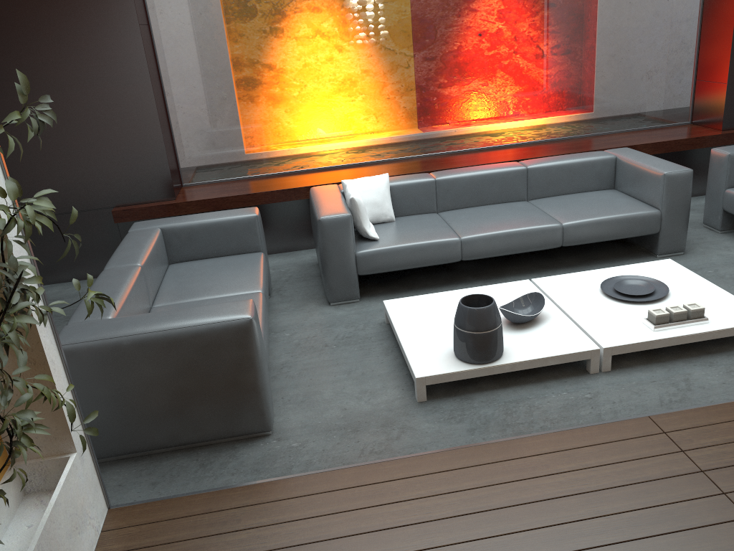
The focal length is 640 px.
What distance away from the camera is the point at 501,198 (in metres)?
5.14

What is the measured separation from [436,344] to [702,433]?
137 cm

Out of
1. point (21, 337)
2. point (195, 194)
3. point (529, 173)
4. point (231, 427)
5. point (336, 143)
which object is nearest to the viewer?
point (21, 337)

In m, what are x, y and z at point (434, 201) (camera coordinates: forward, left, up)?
(5.08, -0.54, 0.59)

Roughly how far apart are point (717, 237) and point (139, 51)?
15.7 ft

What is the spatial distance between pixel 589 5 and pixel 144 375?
5077 mm

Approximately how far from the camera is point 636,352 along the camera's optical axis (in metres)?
3.58

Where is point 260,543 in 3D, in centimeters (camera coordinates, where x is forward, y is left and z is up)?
(250, 42, -105)

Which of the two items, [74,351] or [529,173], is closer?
[74,351]

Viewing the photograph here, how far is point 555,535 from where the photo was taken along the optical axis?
2.40 metres

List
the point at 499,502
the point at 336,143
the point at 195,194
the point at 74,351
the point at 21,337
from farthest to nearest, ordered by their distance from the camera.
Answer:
the point at 336,143 > the point at 195,194 > the point at 74,351 > the point at 499,502 > the point at 21,337

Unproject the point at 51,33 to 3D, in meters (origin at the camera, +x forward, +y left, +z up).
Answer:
(4.79, 2.38, 1.82)

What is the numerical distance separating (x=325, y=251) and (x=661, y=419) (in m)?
2.33

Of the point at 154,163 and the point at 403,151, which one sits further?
the point at 403,151

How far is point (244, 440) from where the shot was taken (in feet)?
10.3

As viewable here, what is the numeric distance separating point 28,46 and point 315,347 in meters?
3.23

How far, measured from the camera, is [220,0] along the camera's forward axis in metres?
5.31

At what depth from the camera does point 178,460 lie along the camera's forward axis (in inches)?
120

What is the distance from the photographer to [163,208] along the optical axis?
5.29m

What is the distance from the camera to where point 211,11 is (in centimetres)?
533

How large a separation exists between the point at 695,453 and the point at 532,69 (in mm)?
4136

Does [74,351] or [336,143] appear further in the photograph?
[336,143]

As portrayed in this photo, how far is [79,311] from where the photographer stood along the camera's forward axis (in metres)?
3.15
